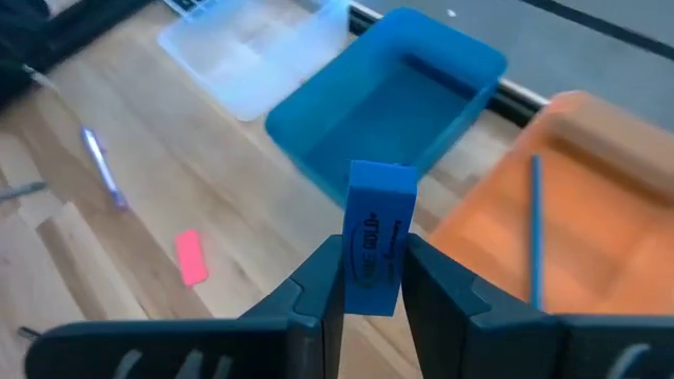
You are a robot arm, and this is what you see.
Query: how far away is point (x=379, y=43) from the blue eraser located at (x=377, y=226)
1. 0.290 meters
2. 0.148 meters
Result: 1
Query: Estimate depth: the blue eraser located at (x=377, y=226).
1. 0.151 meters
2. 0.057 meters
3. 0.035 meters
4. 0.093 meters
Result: 4
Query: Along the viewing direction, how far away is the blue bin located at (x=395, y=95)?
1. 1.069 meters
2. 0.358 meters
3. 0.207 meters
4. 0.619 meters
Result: 2
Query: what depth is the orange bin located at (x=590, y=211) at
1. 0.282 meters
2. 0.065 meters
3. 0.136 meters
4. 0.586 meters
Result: 1
